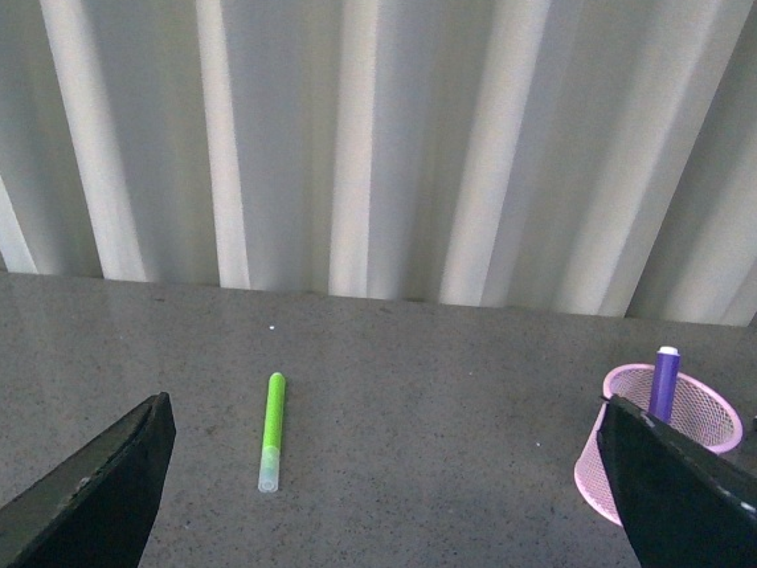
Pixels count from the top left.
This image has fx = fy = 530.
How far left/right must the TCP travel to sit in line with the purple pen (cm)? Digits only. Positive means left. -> -24.6
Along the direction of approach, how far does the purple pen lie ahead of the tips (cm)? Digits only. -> 24.5
